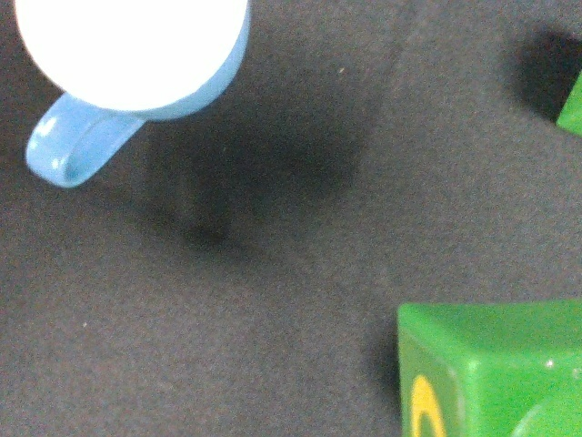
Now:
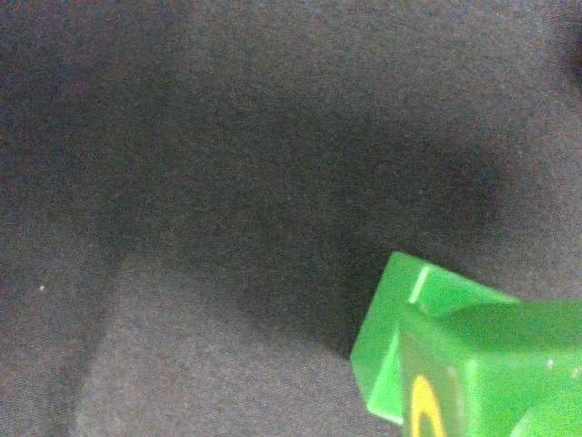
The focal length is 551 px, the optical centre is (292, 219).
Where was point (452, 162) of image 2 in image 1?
out of view
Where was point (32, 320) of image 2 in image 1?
[329, 95]
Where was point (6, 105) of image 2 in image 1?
out of view
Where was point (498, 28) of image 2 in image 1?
out of view
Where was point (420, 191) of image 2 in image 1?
out of view
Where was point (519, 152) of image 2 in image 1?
out of view
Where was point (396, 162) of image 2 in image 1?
out of view
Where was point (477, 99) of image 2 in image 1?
out of view
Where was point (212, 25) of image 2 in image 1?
out of view
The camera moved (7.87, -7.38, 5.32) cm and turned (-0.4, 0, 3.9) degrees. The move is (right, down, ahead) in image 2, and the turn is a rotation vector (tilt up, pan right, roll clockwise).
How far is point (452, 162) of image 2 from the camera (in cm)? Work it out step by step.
Same point in image 1: out of view, so can't triangulate
Depth by eye ≈ 14.4 cm
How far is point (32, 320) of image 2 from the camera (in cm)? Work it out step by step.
Same point in image 1: (329, 95)
Lens distortion: small
Corrected for the turn = (329, 95) rotated by (0.4, 0, -3.9) degrees = (320, 89)
Disparity in x = 320 - 32 = 288 px
Pixels from centre = 320 - 292 = 28 px
Depth = (focal length × move right - pixels from centre × move ahead) / disparity = (551 × 7.87 - 28 × 5.32) / 288 = (4336.37 - 148.96) / 288 = 4187.41 / 288 = 14.5 cm
